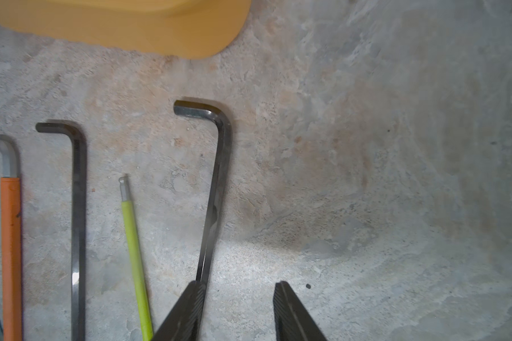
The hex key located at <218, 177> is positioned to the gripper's left.
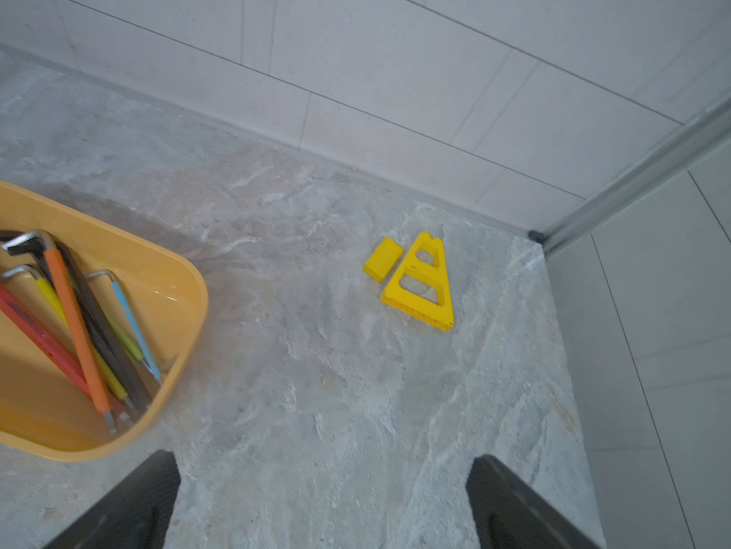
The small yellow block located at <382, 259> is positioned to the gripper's right.
